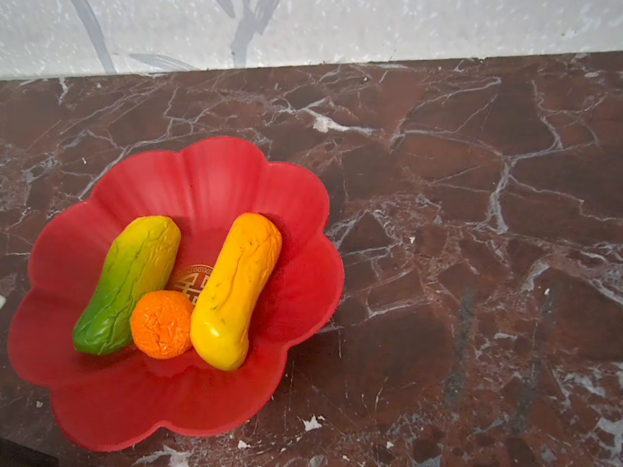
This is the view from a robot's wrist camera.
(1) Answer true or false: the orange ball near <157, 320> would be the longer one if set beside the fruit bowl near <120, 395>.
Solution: False.
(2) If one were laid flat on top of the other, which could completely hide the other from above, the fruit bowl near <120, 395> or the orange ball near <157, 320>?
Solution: The fruit bowl.
